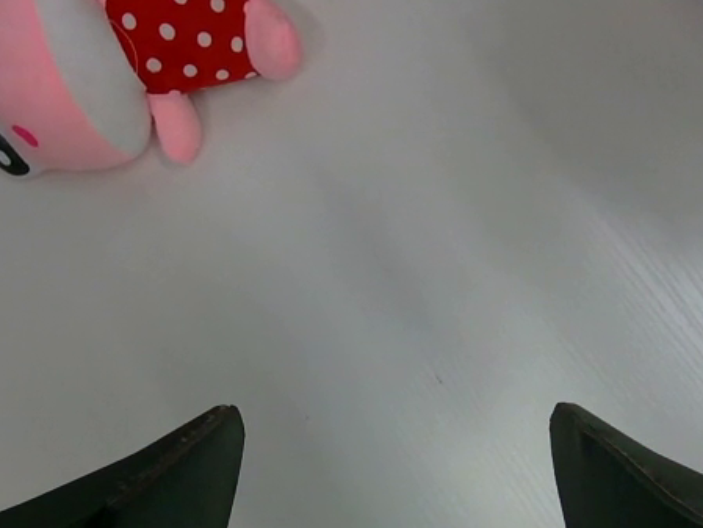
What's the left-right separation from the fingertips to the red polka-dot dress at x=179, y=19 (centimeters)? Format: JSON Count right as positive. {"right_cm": -11.9}
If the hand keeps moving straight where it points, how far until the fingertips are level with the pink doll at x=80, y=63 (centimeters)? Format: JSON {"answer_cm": 23.3}
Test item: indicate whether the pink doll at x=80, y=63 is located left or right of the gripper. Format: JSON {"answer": "left"}
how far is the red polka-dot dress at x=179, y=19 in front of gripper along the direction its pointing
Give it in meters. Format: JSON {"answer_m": 0.265}
